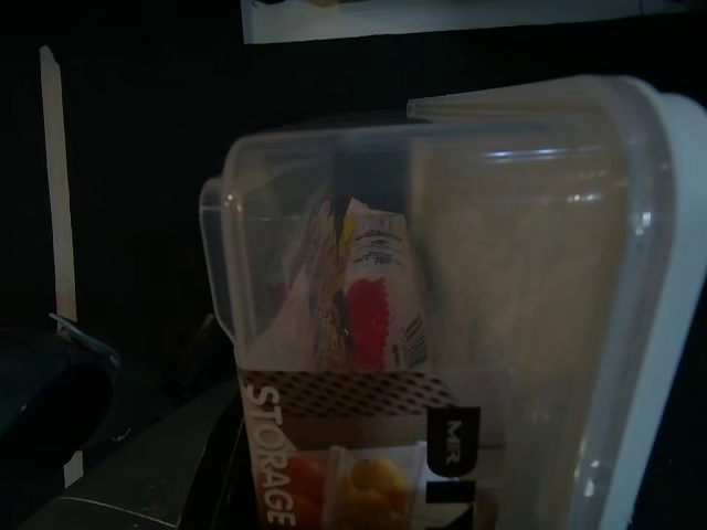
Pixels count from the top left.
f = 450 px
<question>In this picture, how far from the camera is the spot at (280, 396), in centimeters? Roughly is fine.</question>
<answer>7</answer>
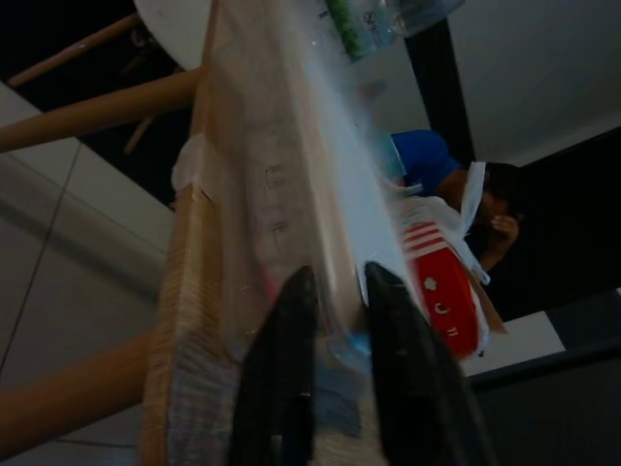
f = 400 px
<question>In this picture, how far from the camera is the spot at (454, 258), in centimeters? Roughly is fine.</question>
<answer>38</answer>
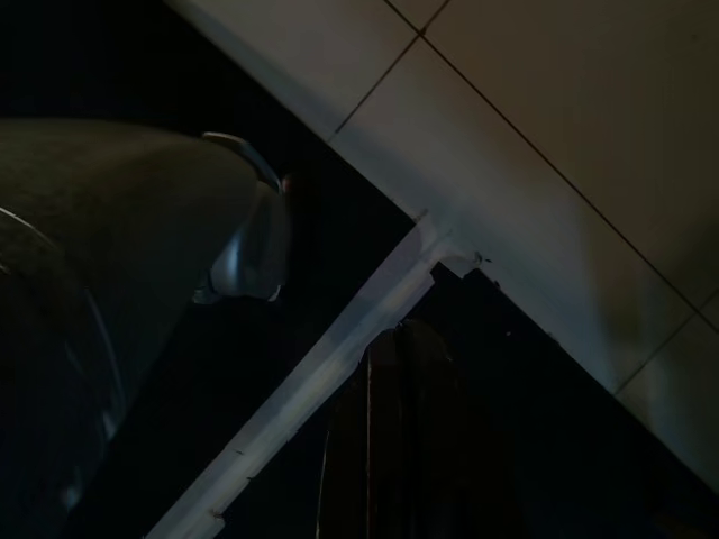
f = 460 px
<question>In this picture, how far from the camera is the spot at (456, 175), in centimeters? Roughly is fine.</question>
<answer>62</answer>
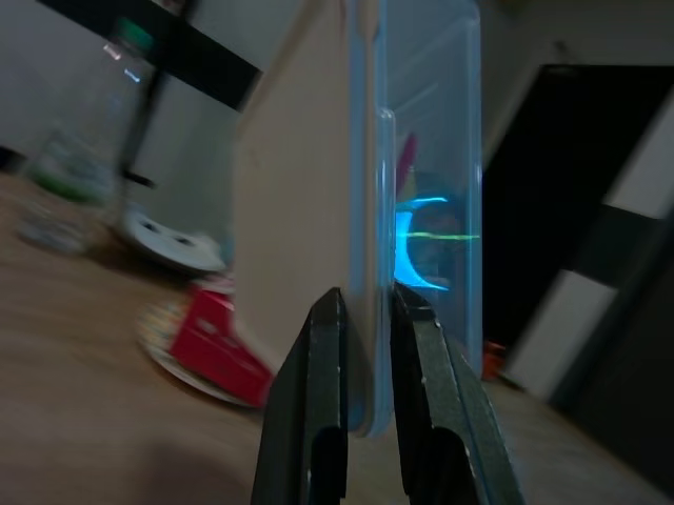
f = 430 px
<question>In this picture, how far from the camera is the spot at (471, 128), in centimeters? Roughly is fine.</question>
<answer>14</answer>
